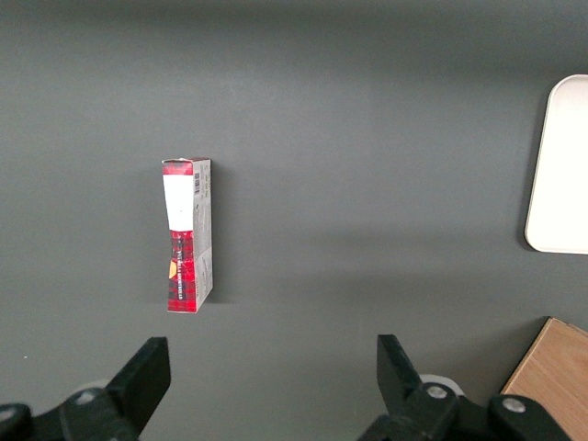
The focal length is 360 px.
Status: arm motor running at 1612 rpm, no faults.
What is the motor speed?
1612 rpm
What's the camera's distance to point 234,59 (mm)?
Approximately 493 mm.
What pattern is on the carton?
It has a red plaid pattern with a plain white section.
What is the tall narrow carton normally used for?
Packaging a product
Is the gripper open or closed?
Open
